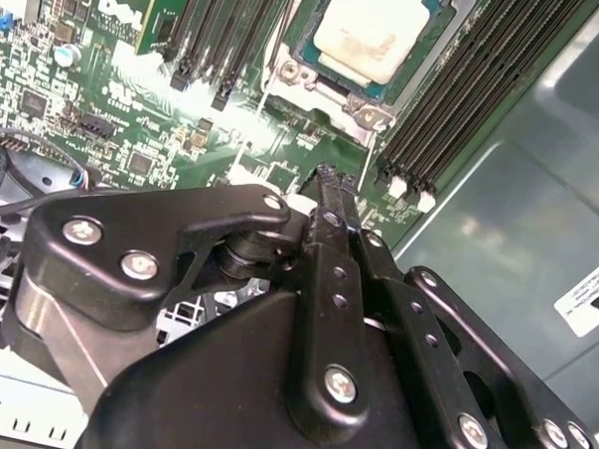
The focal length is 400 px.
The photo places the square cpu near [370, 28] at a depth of 7.0 in.
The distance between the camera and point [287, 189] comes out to 9.2 in.
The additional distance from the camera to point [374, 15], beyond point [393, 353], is 3.5 in.
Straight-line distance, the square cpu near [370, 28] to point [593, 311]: 5.7 in.
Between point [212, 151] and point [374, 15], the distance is 4.2 in.
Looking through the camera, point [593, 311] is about 5.3 in away.
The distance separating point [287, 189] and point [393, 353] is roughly 6.2 in.
